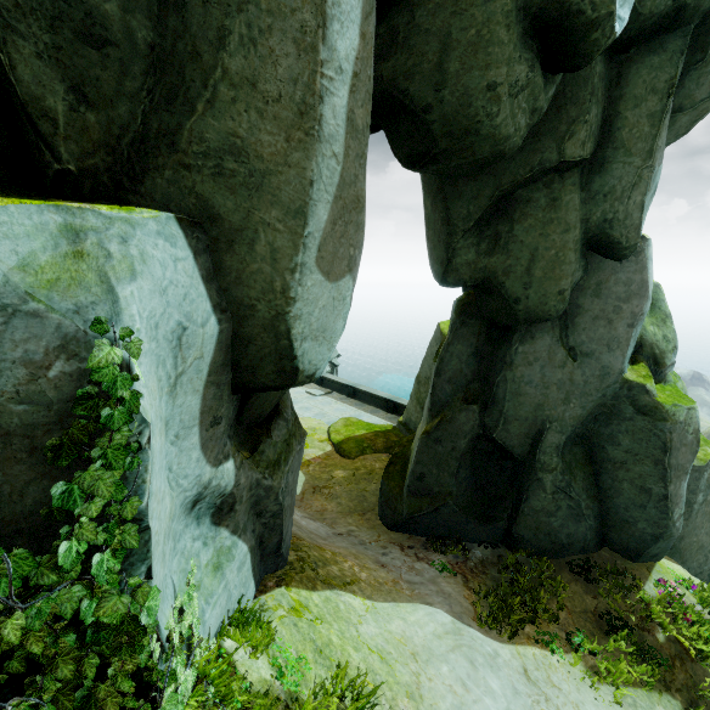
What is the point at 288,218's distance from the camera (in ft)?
11.8

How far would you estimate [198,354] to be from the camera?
342 centimetres

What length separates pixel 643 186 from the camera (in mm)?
7596

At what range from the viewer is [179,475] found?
3659 mm

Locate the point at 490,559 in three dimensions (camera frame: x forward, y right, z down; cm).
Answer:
(981, 350, 530)

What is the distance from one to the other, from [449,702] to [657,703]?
4.86 metres

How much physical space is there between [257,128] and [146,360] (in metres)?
2.12

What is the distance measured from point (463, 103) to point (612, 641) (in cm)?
1047

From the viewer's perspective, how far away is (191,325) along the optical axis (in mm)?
3233

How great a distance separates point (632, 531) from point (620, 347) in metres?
4.55

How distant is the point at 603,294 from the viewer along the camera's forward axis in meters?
8.64

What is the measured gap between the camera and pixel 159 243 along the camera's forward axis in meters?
2.90

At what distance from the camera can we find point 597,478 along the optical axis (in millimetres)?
9503

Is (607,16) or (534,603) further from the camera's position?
(534,603)

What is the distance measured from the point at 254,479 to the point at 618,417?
27.8 ft

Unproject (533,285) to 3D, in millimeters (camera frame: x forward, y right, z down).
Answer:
(8251, 3785, -1471)

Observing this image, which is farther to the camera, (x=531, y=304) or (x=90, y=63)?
(x=531, y=304)

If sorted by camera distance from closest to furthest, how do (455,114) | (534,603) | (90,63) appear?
1. (90,63)
2. (455,114)
3. (534,603)

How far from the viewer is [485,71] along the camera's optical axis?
5.25m

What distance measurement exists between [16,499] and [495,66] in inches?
264

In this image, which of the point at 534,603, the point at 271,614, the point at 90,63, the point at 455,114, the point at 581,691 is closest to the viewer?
the point at 90,63

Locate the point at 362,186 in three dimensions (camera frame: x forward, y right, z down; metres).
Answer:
(4.20, 0.09, -1.78)

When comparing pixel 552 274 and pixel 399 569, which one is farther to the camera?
pixel 399 569
